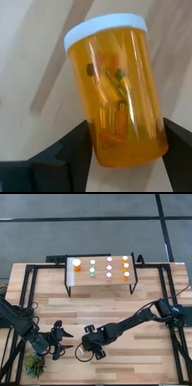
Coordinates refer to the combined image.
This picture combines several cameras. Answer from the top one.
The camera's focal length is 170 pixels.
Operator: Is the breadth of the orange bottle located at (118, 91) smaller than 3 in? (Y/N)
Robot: Y
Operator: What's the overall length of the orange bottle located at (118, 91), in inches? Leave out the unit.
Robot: 2.8
